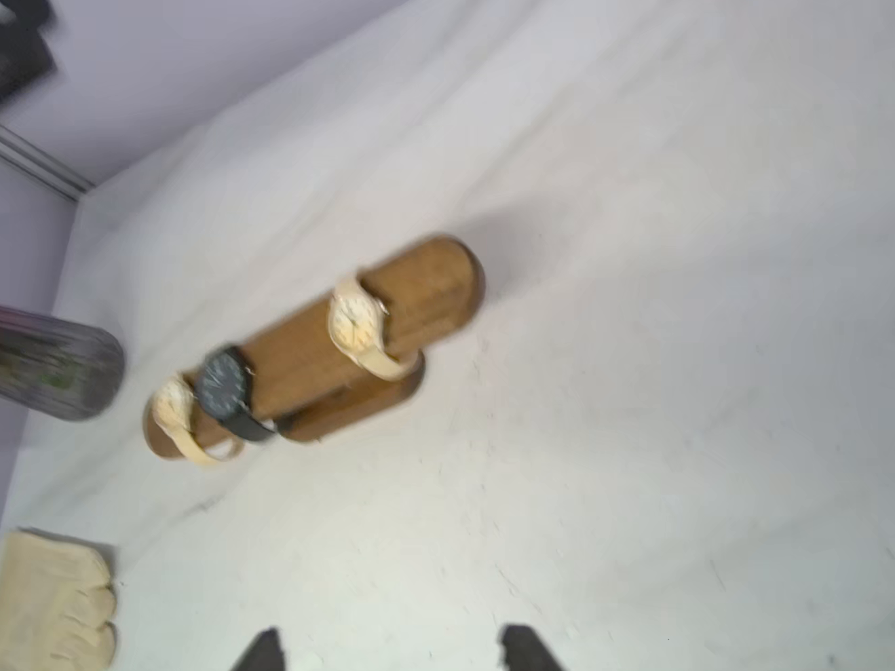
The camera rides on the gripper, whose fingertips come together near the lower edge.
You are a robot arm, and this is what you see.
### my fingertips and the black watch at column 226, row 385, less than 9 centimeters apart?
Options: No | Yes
No

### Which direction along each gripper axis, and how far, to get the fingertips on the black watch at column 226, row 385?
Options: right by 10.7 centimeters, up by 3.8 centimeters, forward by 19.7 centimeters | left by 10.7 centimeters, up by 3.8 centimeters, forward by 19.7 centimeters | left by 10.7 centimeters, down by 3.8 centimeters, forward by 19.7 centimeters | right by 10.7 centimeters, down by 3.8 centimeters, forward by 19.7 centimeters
left by 10.7 centimeters, down by 3.8 centimeters, forward by 19.7 centimeters

